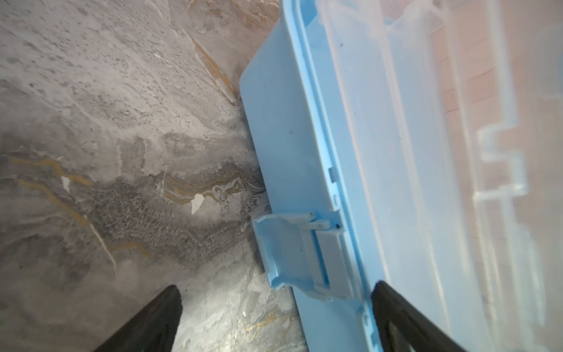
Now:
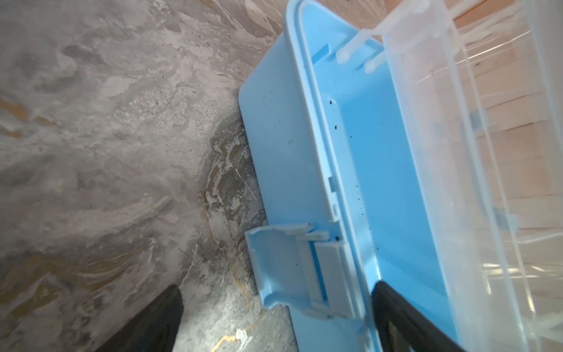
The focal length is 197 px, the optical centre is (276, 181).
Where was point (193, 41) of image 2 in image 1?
hidden
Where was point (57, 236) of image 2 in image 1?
[242, 160]
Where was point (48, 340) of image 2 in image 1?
[235, 211]
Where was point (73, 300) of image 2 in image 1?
[245, 196]
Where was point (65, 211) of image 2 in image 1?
[246, 148]
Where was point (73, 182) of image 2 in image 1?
[249, 134]
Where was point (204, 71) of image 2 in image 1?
hidden
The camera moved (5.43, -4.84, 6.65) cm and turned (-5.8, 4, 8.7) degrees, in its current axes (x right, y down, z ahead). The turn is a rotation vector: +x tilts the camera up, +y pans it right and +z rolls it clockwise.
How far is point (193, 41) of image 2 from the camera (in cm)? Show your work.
Same point in image 1: hidden, so can't triangulate
Estimated depth: about 13.9 cm
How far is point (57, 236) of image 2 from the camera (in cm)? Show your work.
Same point in image 1: (242, 160)
Lens distortion: small
Without the rotation = (242, 160) rotated by (5.8, -4, -8.7) degrees = (223, 146)
Disparity in x = 223 - 57 = 166 px
Pixels from centre = 223 - 276 = -53 px
Depth = (focal length * move right - pixels from centre * move ahead) / disparity = (197 * 5.43 - (-53) * 6.65) / 166 = (1069.71 - (-352.45)) / 166 = 1422.16 / 166 = 8.6 cm
